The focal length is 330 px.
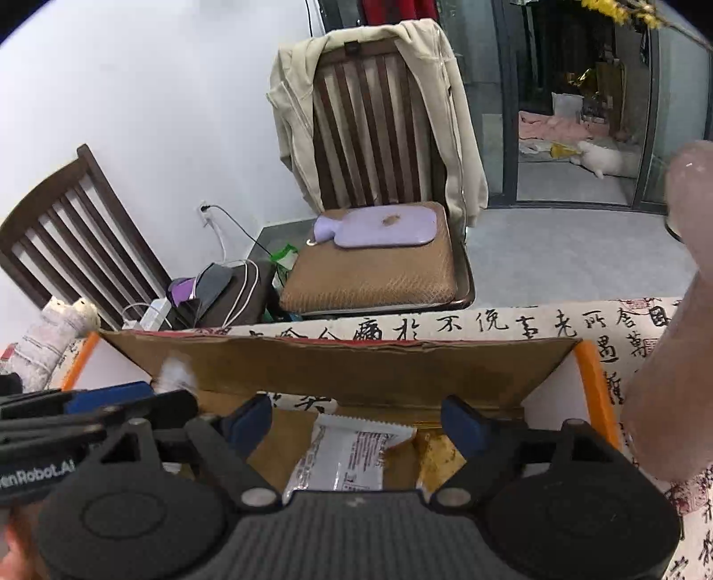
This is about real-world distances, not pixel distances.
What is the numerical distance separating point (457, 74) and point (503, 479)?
86.5 centimetres

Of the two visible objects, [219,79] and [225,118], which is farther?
[225,118]

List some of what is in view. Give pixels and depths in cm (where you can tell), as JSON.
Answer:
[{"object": "box", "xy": [357, 366], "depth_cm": 15.9}, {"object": "white printed packet", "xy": [348, 455], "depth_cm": 15.6}, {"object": "pink vase", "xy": [669, 335]}, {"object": "calligraphy tablecloth", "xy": [490, 321], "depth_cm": 22.1}]

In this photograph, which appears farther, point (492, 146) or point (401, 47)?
point (492, 146)

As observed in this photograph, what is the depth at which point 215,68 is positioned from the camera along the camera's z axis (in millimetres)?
992

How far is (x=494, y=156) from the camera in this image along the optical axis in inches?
56.00

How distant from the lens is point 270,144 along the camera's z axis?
128.0 cm

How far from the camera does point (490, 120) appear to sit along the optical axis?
1.306 meters

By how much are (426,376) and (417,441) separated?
0.121 feet

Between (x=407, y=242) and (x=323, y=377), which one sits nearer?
(x=323, y=377)

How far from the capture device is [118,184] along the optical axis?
0.740 meters

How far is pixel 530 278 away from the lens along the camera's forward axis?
1.194 meters

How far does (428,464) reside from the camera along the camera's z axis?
151mm

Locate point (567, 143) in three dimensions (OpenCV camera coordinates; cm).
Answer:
(159.0, -135.9, 188.6)

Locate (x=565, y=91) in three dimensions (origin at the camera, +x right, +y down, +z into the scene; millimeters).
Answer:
(1909, -2118, 2043)

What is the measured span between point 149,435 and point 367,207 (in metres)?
0.862

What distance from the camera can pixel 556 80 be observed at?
6.514ft

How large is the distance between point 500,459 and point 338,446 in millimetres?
108
